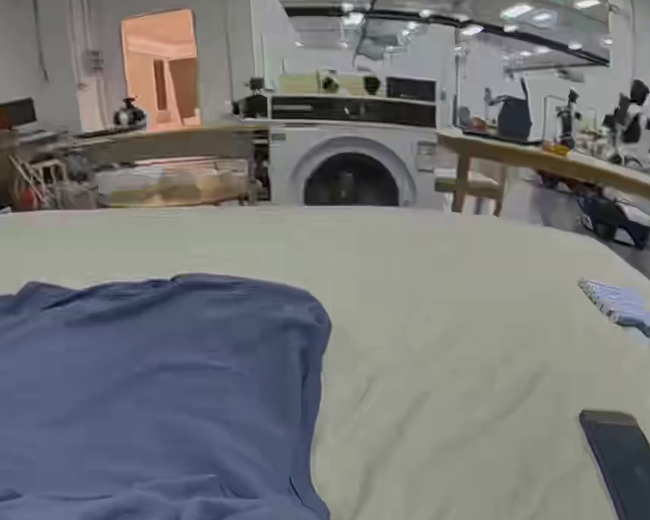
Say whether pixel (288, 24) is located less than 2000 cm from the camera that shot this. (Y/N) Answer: Y.
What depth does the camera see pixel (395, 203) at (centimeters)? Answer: 164.0 cm.
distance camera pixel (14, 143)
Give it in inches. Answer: 153.7 in.
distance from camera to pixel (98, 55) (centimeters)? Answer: 568.8 cm.
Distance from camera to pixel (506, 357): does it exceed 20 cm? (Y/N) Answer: Y.
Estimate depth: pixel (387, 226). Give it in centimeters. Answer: 94.0 cm.
